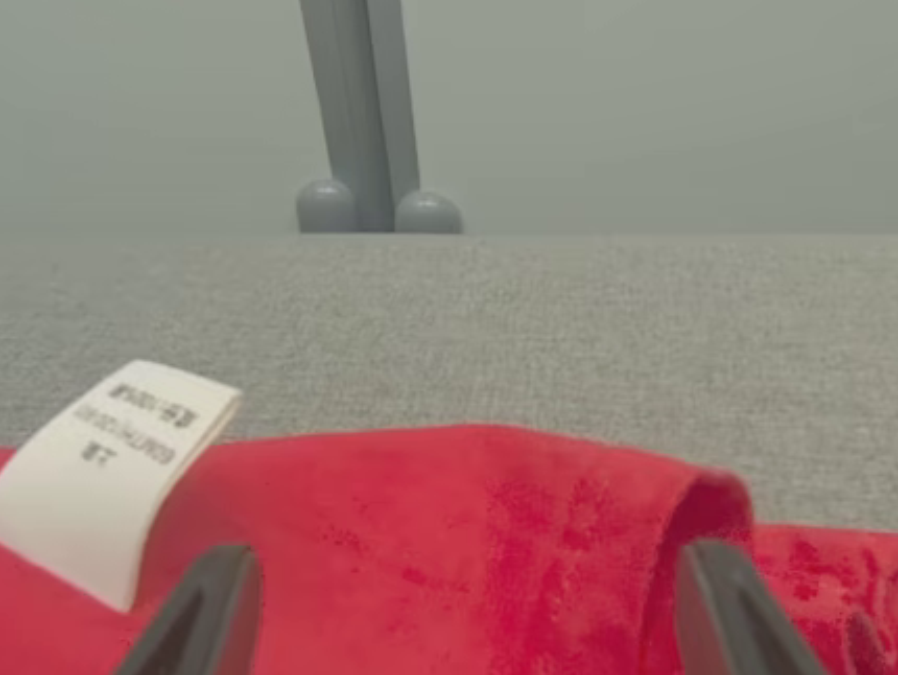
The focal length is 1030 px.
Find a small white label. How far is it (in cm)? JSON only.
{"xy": [84, 481], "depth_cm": 12.5}
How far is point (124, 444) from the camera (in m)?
0.13
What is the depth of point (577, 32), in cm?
54.1
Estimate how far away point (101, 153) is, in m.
0.65
